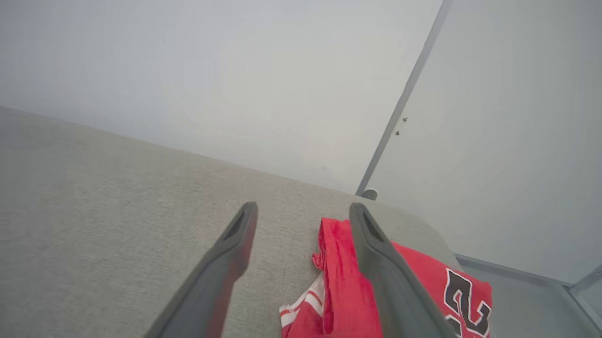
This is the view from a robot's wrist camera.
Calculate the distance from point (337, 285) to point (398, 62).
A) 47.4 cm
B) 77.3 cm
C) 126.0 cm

A

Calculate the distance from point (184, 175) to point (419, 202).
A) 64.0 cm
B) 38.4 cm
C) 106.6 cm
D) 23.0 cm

A

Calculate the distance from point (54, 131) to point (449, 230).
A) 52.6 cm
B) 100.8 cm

B

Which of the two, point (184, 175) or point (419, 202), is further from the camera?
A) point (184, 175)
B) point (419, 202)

B

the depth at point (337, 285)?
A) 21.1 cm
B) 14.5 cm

A

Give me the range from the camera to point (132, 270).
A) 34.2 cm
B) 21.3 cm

B

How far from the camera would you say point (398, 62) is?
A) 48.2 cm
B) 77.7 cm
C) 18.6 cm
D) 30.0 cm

A

